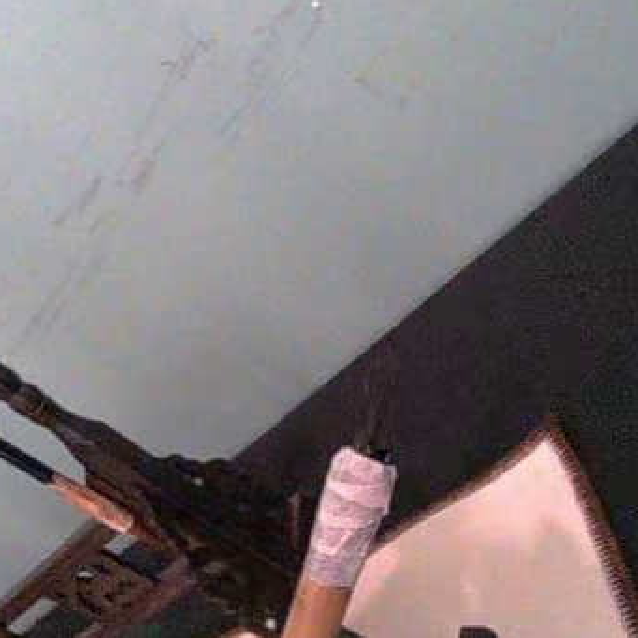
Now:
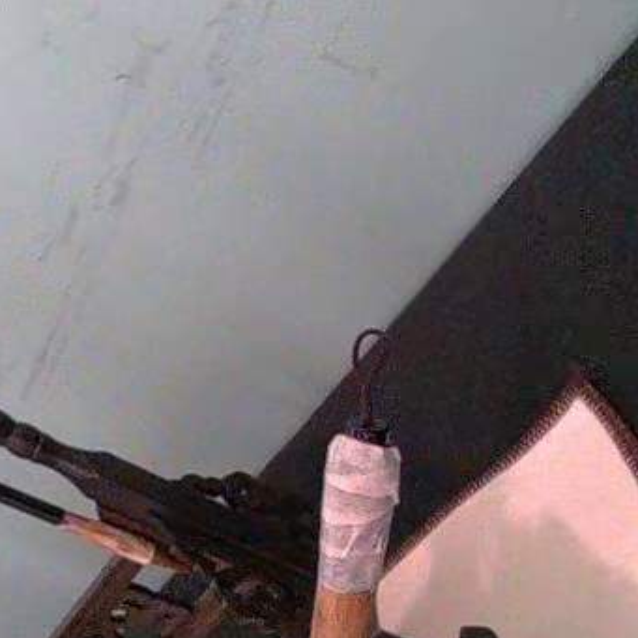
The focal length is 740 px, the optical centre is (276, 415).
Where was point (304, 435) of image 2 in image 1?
[278, 430]
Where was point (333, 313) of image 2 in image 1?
[327, 320]
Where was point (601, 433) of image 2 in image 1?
[562, 476]
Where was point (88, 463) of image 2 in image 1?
[85, 430]
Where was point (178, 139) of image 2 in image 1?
[208, 132]
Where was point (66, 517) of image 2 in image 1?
[55, 477]
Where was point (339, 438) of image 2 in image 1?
[345, 451]
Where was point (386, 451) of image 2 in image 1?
[385, 468]
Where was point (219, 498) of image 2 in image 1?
[198, 480]
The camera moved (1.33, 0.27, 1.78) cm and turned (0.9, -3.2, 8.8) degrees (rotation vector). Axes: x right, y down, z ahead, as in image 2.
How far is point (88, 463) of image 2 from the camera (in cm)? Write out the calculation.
Same point in image 1: (85, 430)
Lens distortion: small
Corrected for the turn = (85, 430) rotated by (-0.9, 3.2, -8.8) degrees = (134, 467)
Disparity in x = 134 - 88 = 46 px
Pixels from centre = 134 - 276 = -142 px
Depth = (focal length * move right - pixels from centre * move ahead) / disparity = (740 * 1.33 - (-142) * 1.78) / 46 = (984.2 - (-252.76)) / 46 = 1236.96 / 46 = 26.9 cm
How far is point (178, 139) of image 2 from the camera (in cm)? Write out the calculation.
Same point in image 1: (208, 132)
Lens distortion: small
Corrected for the turn = (208, 132) rotated by (-0.9, 3.2, -8.8) degrees = (209, 157)
Disparity in x = 209 - 178 = 31 px
Pixels from centre = 209 - 276 = -67 px
Depth = (focal length * move right - pixels from centre * move ahead) / disparity = (740 * 1.33 - (-67) * 1.78) / 31 = (984.2 - (-119.26)) / 31 = 1103.46 / 31 = 35.6 cm
